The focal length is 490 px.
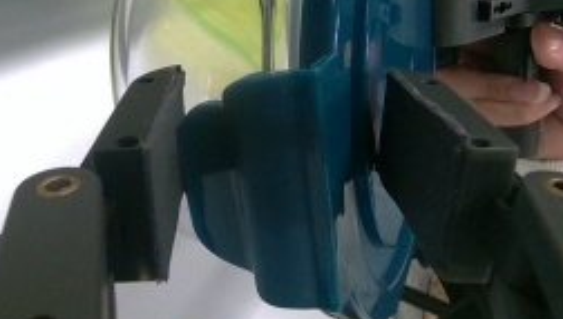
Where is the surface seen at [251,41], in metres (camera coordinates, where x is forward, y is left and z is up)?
(0.120, 0.008, 0.030)

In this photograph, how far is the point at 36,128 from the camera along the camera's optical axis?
0.240 metres

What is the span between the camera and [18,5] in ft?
0.832

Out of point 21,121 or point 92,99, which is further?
point 92,99

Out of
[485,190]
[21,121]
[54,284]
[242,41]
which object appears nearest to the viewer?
[54,284]

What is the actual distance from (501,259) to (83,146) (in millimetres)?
229

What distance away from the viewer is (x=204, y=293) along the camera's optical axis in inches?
11.33

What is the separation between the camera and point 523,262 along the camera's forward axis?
0.240ft

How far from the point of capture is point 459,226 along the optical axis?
8.5 centimetres

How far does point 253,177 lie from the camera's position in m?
0.096

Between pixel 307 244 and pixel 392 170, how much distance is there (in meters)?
0.028

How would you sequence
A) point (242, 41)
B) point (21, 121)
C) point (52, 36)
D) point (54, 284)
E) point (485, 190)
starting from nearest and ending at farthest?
1. point (54, 284)
2. point (485, 190)
3. point (242, 41)
4. point (21, 121)
5. point (52, 36)

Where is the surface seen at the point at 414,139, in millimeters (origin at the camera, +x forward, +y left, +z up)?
(98, -26, 4)

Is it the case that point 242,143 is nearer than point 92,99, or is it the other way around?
point 242,143

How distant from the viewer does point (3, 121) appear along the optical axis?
0.227 meters

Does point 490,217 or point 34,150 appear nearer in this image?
point 490,217

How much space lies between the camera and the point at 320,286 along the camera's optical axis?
0.103 m

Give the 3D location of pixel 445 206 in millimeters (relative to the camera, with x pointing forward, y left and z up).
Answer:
(87, -28, -8)

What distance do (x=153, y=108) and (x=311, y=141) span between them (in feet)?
0.101

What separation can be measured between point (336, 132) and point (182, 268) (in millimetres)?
207

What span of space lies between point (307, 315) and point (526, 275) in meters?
0.298

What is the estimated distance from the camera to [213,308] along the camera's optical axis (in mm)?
289

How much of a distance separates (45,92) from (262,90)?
20.3 centimetres
